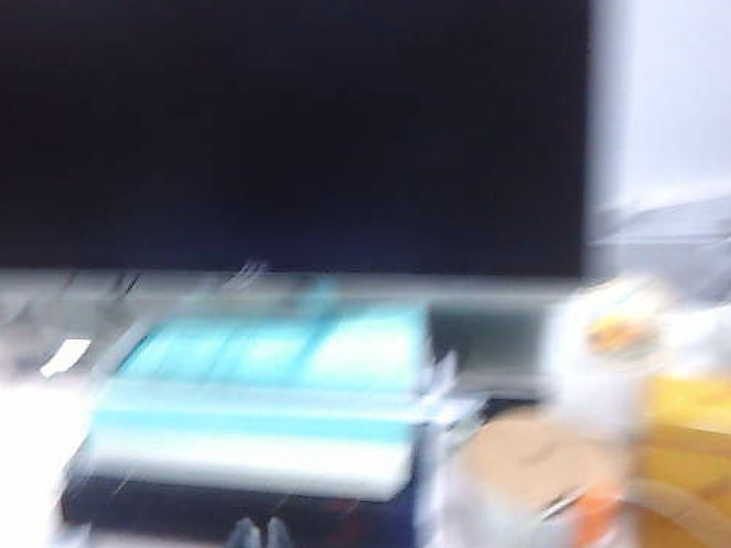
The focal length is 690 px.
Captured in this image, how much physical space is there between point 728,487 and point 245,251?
0.361 metres

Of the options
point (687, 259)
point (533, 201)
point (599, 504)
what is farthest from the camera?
point (687, 259)

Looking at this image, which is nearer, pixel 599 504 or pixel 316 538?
pixel 599 504

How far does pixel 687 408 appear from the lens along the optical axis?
44.9cm

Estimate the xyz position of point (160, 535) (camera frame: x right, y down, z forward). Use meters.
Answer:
(-0.154, 0.197, 0.520)

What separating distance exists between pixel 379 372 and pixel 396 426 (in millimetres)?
63

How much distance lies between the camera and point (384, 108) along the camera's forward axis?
1.531 feet

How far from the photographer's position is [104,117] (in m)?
0.497

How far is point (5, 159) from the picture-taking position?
0.521m

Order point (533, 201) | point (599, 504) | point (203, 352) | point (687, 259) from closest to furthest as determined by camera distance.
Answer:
point (599, 504) → point (533, 201) → point (203, 352) → point (687, 259)

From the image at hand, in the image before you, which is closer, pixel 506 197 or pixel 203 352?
pixel 506 197

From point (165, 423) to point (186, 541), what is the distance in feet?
0.287

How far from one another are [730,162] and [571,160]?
403mm

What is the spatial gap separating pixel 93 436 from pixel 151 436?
0.050 meters

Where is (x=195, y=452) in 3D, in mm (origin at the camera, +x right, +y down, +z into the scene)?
(-131, 138, 533)

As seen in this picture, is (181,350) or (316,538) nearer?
(316,538)

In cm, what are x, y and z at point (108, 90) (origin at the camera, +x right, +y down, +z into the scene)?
(-18.4, -13.2, 48.7)

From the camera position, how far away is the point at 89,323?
0.776 m

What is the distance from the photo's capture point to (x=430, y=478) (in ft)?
1.677

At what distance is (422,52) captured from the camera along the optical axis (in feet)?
1.468

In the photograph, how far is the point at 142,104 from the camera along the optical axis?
48.9 cm

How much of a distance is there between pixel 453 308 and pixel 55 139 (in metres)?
0.395

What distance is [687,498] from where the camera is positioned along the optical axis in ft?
1.506
